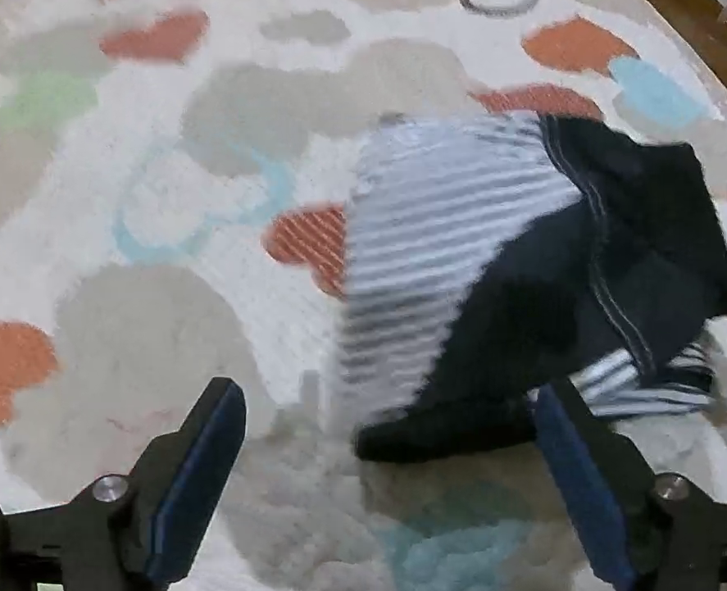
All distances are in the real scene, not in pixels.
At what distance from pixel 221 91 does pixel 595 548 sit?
1.039 feet

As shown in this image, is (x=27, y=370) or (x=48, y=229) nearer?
(x=27, y=370)

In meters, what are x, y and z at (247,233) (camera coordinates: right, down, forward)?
(-0.056, -0.030, 0.239)

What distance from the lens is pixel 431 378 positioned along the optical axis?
17.1 centimetres

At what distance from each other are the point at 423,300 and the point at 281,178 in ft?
0.39

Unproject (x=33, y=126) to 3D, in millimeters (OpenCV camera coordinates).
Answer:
(-228, -108, 275)

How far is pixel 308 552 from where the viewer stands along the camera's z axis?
166 mm

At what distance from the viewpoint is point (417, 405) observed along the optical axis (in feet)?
0.55

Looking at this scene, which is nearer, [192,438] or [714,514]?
[714,514]

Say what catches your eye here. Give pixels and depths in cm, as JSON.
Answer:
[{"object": "pants", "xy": [503, 267], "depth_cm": 17.7}, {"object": "heart-patterned quilt", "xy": [69, 210], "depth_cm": 23.9}]

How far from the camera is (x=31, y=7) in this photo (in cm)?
37.1

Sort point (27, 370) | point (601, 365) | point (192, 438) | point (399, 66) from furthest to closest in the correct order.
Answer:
point (399, 66), point (27, 370), point (601, 365), point (192, 438)

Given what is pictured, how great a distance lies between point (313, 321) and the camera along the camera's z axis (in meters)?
0.22

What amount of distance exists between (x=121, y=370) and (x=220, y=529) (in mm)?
78

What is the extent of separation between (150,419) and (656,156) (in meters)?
0.25

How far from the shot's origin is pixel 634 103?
1.074 feet

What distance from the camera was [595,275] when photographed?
173 mm

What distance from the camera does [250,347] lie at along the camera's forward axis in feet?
0.68
